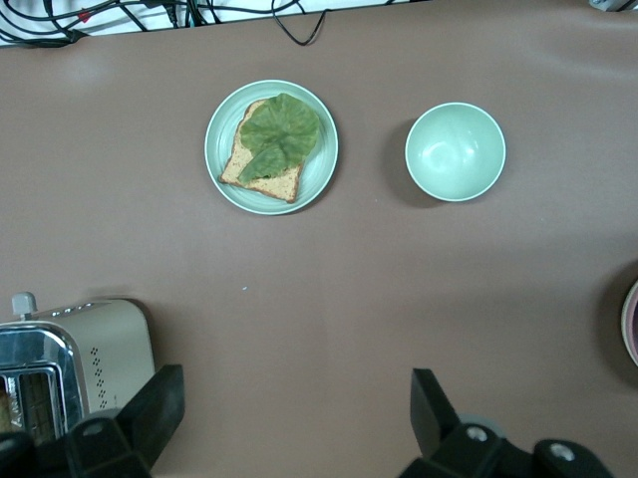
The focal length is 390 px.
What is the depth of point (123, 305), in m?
0.576
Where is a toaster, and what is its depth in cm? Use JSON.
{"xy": [76, 360], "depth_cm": 43.8}
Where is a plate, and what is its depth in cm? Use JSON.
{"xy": [320, 166], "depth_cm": 58.0}
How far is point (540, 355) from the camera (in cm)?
57.3
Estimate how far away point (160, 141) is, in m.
0.603
